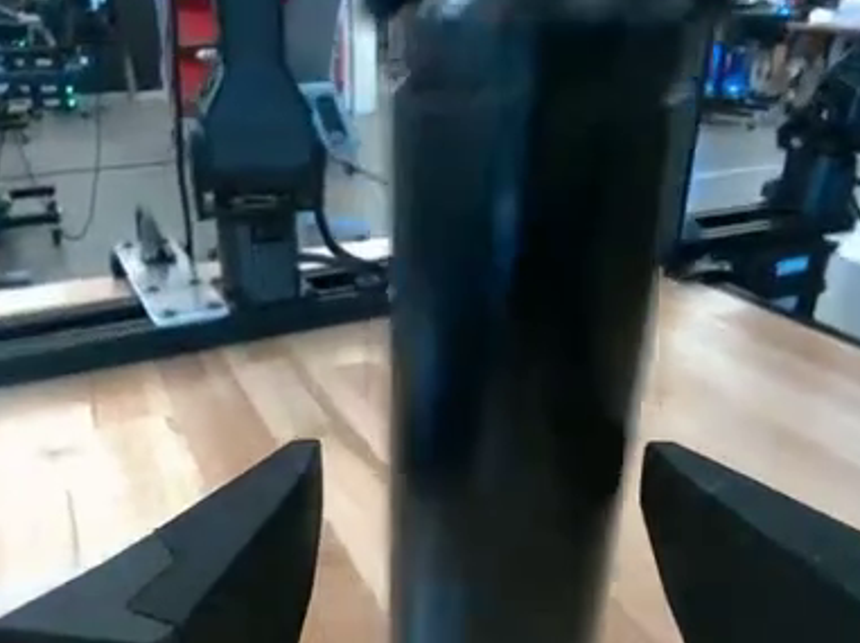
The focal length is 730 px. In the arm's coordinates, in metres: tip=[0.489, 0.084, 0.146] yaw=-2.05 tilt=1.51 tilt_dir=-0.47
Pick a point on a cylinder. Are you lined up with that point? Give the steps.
Cylinder: pixel (520, 339)
Going straight down, the gripper lands: below the picture
Error right in the picture ≈ 0.004 m
Error up in the picture ≈ -0.012 m (measured parallel to the ground, though from here the point appears above the landing spot)
Picture right, in the arm's axes = (cos(yaw), sin(yaw)) = (cos(-2.05), sin(-2.05)) = (-0.461, -0.887)
Picture up, in the arm's axes = (-sin(yaw), cos(yaw)) = (0.887, -0.461)
Move = error right * picture right + error up * picture up = 0.004 * (-0.461, -0.887) + (-0.012) * (0.887, -0.461) = (-0.012, 0.002) m
New position = tip + move = (0.489, 0.084) + (-0.012, 0.002) = (0.477, 0.086) m
Distance to move = sqrt((-0.012)^2 + 0.002^2) = 0.012 m
Lined up (within 0.02 m)? 0.012 < 0.02, so yes
